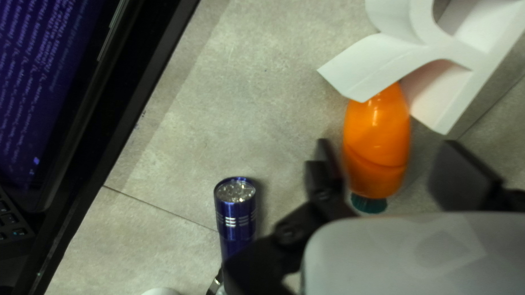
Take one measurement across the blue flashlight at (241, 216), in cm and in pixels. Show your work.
Real size ≈ 2.4 cm
Endpoints: (216, 220), (257, 215)
Size in pixels = √((257 - 216)² + (220 - 215)²) = 41 px
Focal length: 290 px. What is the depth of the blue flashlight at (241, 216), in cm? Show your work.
Distance = focal length × real size / size in pixels = 290 × 2.4 / 41 = 17.0 cm
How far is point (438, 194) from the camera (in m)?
0.15
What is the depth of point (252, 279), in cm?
9.0
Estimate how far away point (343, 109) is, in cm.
16.6
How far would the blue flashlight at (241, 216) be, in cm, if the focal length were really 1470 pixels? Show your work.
Distance = focal length × real size / size in pixels = 1470 × 2.4 / 41 = 86.0 cm
